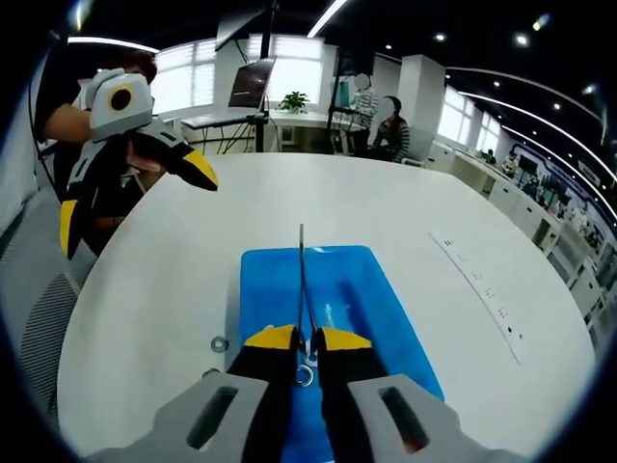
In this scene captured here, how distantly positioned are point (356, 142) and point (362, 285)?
224.9cm

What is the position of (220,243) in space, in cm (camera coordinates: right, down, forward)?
(-12.1, 1.1, 25.6)

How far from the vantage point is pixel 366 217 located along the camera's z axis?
35.3 cm

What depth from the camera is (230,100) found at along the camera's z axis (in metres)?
0.779

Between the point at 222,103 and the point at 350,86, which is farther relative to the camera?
the point at 222,103

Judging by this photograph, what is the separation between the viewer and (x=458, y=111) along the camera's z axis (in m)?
3.426

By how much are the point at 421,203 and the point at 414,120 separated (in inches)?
152.14

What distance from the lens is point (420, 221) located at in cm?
37.1

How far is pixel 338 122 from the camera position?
1.859 m

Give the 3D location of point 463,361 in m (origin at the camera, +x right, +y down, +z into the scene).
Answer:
(0.168, 0.138, 0.143)

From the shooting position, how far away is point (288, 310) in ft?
0.623

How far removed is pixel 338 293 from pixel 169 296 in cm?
18.8

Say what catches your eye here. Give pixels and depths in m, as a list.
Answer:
- tweezers (301, 280): 0.197 m
- container (347, 290): 0.213 m

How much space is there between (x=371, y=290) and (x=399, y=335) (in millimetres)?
54

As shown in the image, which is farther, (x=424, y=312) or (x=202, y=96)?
(x=202, y=96)

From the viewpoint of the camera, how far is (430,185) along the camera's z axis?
58.6 centimetres

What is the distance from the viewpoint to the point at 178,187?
0.379 m

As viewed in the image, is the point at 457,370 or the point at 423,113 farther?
the point at 423,113
